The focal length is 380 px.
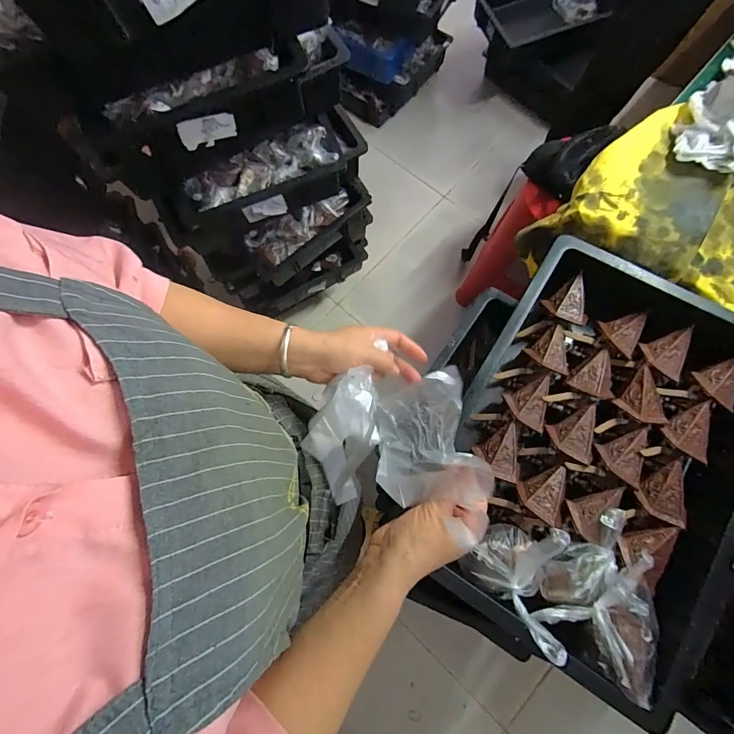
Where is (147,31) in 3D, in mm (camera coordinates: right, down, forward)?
(-232, -355, 407)

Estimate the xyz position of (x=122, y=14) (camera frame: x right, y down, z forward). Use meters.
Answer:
(-0.245, -0.353, 0.385)

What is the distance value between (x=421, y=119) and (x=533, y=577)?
1.644 metres

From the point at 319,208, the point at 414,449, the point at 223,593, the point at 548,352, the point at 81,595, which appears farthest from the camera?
the point at 319,208

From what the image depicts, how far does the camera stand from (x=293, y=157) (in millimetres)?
731

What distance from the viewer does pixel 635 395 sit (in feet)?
1.571

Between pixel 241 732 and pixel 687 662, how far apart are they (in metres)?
0.436

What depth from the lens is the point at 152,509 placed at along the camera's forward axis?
0.182m

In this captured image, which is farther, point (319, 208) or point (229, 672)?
point (319, 208)

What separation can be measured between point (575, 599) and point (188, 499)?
434 millimetres

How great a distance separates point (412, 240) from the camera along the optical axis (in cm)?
144.3

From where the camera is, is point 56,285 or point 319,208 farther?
point 319,208

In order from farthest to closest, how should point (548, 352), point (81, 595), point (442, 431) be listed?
point (548, 352) > point (442, 431) > point (81, 595)

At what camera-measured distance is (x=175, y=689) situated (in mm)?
157

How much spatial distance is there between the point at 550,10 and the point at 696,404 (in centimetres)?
157.8

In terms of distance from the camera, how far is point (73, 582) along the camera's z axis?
0.531ft

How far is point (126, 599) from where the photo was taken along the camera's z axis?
16.6 centimetres

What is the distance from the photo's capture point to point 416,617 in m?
1.117

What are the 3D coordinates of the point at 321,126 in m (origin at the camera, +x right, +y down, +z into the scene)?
(-0.084, -0.439, 0.700)

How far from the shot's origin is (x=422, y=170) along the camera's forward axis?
4.864ft

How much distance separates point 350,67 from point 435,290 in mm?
852

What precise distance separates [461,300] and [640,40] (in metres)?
0.985
